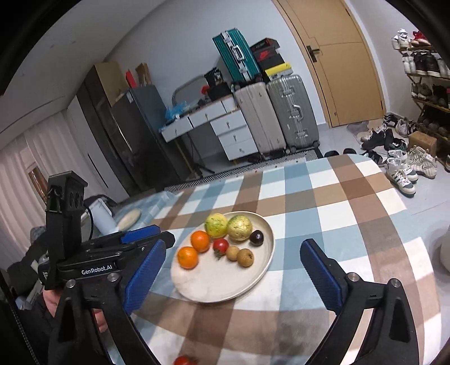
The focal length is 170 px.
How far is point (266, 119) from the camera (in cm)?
164.8
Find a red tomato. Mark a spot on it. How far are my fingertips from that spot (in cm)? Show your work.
Where the fingertips would meet: at (234, 242), depth ≈ 12.9 cm
Red tomato: at (221, 245), depth ≈ 30.3 cm
Ahead = object depth - fingertip depth = 30.3 - 12.9 = 17.4 cm
Right of the fingertips ≈ -2.3 cm
Down from the fingertips ≈ 5.4 cm
Distance = √(ahead² + right² + down²) = √(17.4² + (-2.3)² + 5.4²) = 18.4 cm
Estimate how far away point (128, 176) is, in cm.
281.4
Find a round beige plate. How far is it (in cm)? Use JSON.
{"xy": [132, 217], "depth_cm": 94.3}
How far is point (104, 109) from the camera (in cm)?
202.8
